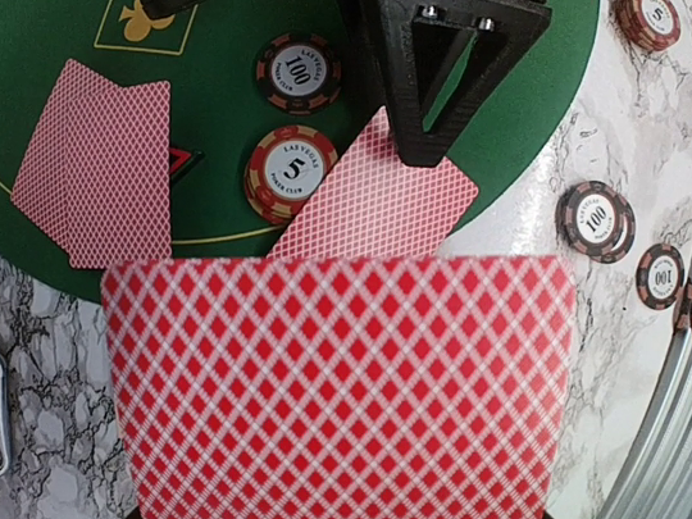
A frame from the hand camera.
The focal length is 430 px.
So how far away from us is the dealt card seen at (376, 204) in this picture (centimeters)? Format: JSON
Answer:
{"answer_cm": 19.1}
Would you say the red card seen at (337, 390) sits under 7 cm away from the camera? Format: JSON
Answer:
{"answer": true}
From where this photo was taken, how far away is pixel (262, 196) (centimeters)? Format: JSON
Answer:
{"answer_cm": 18.6}
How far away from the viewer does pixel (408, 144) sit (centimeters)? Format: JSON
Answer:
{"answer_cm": 16.0}
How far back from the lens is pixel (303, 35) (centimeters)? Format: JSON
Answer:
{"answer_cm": 18.6}
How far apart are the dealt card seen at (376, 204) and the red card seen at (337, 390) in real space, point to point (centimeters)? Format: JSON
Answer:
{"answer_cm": 14.6}
